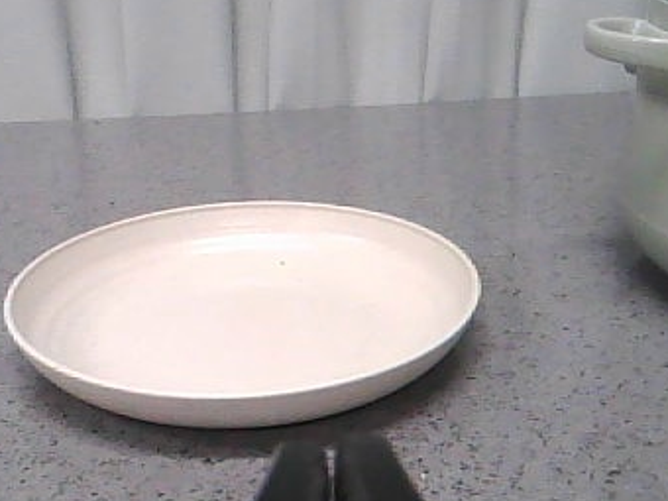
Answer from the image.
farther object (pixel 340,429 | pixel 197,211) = pixel 197,211
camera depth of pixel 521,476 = 33 centimetres
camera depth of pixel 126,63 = 79 centimetres
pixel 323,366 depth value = 39 centimetres
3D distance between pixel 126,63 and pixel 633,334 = 51 centimetres
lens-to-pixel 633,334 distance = 42 centimetres
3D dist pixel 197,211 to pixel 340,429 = 18 centimetres
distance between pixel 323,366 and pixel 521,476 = 10 centimetres
